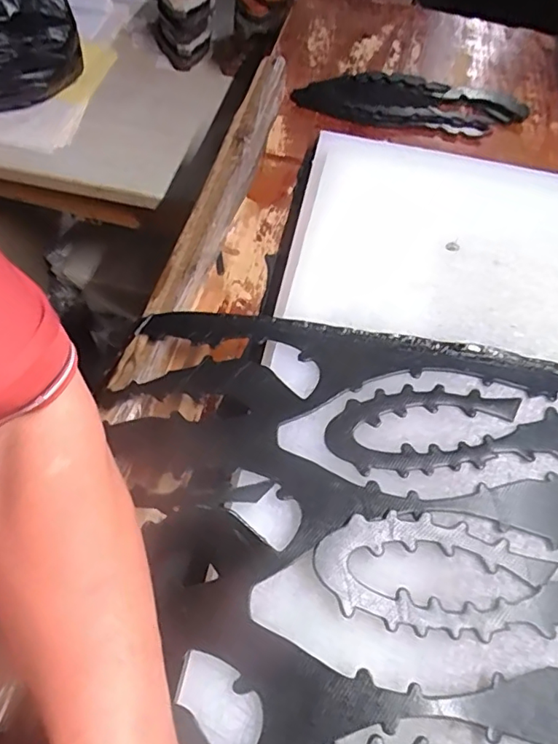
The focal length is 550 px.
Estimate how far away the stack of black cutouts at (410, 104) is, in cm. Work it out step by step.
Endpoints: (295, 89), (528, 116)
True size ≈ 32.2 cm
Size in the image = sqrt((528 - 295)^2 + (116 - 89)^2) = 235 px
Depth = focal length * true size / size in the image = 550 * 32.2 / 235 = 75.4 cm
